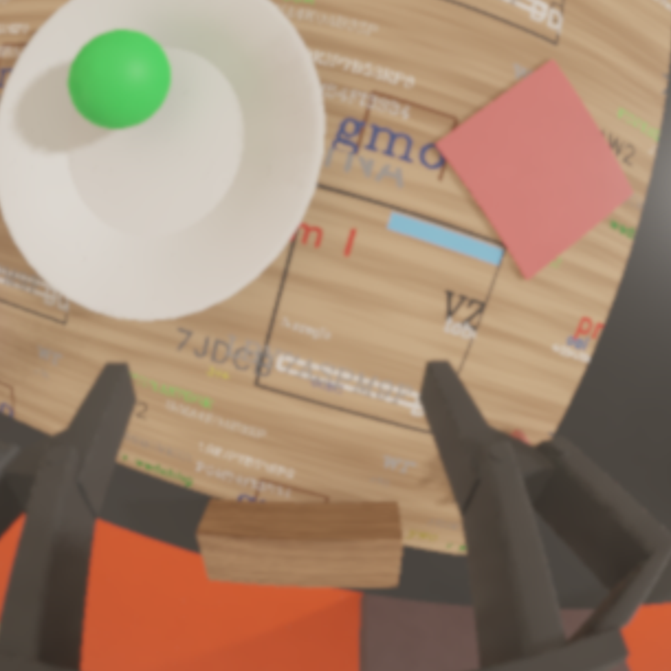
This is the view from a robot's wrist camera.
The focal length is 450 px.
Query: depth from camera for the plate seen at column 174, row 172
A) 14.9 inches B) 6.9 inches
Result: B
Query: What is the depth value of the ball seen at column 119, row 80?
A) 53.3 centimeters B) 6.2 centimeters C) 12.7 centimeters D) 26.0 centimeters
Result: C
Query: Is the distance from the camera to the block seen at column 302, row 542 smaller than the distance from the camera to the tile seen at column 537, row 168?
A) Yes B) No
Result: B
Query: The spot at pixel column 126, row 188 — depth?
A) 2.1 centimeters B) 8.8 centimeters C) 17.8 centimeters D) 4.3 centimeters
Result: C
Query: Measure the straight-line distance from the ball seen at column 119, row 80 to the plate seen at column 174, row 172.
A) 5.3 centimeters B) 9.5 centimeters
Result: A
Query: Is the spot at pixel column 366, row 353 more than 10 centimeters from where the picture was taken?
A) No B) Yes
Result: B
